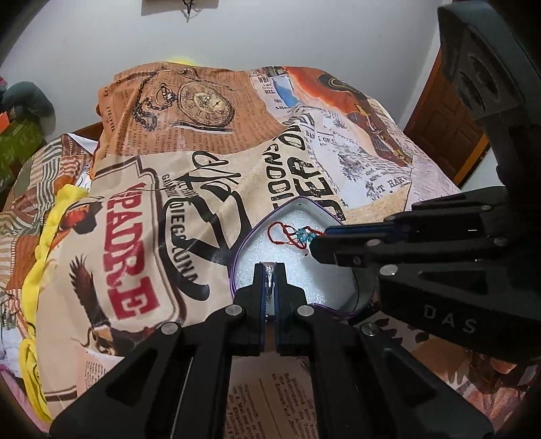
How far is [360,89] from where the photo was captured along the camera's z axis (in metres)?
1.334

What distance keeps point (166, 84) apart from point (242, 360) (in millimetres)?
443

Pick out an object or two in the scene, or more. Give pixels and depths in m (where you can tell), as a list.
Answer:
- red cord bracelet (287,234)
- heart-shaped tin (301,202): 0.168 m
- soft printed bedsheet (142,209): 0.160 m

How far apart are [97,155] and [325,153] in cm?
45.5

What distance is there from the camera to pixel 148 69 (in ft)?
0.983

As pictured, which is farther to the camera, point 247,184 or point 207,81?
point 207,81

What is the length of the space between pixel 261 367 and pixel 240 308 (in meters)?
0.071

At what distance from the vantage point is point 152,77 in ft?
0.947

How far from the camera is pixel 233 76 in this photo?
1.628 feet

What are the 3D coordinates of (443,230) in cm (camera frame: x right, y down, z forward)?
(9.4, 0.7, 8.5)

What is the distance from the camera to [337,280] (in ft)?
0.461

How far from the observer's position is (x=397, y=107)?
1.563 meters

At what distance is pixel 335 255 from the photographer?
4.51 inches

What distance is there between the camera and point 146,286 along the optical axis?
0.129 metres

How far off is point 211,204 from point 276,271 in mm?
99

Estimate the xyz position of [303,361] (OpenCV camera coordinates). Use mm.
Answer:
(22, 100, 117)

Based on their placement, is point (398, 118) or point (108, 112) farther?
point (398, 118)

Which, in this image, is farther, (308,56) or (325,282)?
(308,56)
